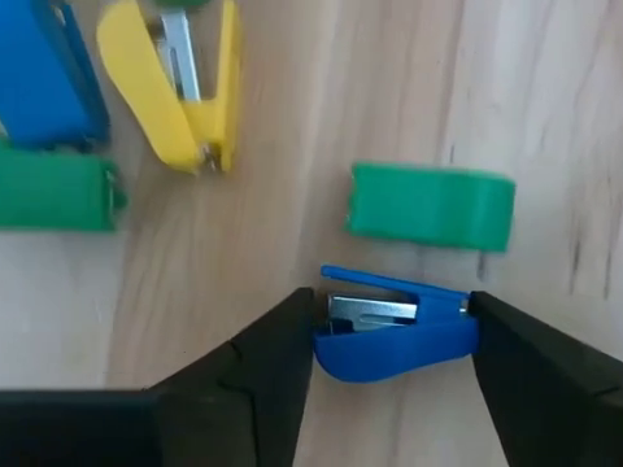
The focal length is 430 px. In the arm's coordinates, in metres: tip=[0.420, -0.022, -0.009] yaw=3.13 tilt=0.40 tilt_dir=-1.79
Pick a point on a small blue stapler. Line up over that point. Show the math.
Small blue stapler: at (397, 343)
Going straight down, the gripper lands at: (394, 307)
Offset right in the image ≈ -0.002 m
Offset up in the image ≈ -0.006 m
Image right, in the arm's axes = (cos(yaw), sin(yaw)) = (cos(3.13), sin(3.13)) = (-1.000, 0.012)
Image up, in the arm's axes = (-sin(yaw), cos(yaw)) = (-0.012, -1.000)
Move = offset right × image right + offset up × image up = -0.002 × (-1.000, 0.012) + (-0.006) × (-0.012, -1.000) = (0.002, 0.006) m
Target = tip + move = (0.420, -0.022) + (0.002, 0.006) = (0.422, -0.016) m
Distance to move = √(0.002² + 0.006²) = 0.006 m
Lined up before the move (within 0.02 m)? 0.006 < 0.02, so yes
